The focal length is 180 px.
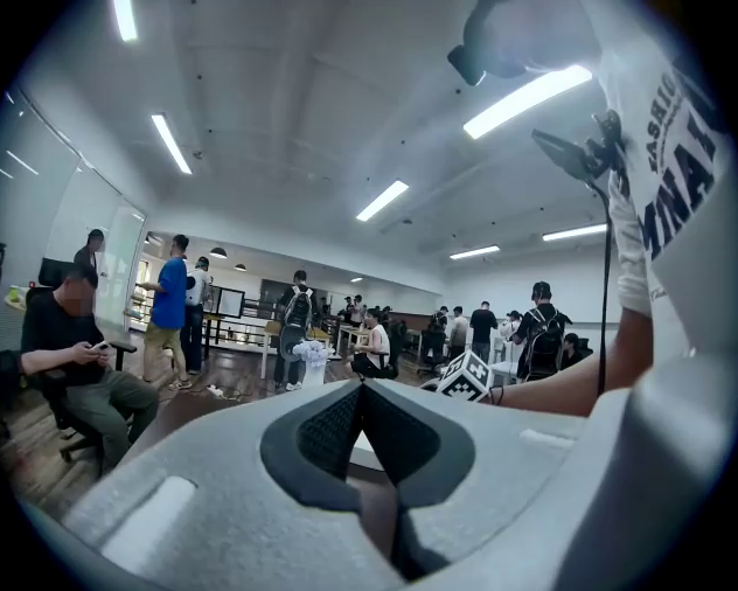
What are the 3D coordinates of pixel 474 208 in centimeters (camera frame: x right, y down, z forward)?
(214.1, -175.9, 305.7)

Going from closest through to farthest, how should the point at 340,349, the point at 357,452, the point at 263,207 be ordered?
1. the point at 357,452
2. the point at 263,207
3. the point at 340,349

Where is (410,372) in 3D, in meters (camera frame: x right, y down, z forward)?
(0.979, 1.805, 3.915)

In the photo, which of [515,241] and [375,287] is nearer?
[515,241]

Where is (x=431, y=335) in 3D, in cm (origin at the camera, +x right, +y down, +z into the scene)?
(128.0, 82.7, 346.3)

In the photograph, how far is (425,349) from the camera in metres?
3.54

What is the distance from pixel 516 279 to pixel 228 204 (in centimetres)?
705.3

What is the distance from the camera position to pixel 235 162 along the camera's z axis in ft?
8.31

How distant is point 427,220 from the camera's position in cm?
384.6

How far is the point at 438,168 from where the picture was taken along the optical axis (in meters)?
2.46

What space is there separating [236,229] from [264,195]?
978 mm

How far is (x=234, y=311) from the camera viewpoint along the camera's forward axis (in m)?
2.46

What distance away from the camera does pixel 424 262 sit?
5424mm

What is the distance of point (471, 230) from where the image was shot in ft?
12.31

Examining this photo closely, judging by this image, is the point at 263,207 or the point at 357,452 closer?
the point at 357,452

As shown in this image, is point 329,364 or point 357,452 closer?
point 357,452

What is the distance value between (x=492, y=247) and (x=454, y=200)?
4.170 feet

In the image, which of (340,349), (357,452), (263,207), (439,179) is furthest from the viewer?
(340,349)

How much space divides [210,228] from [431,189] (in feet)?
14.73

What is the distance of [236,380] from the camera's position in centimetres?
199.4

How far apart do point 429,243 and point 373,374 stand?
4046 millimetres

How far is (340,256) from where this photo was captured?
4.14 metres

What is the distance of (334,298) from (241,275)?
3.77m
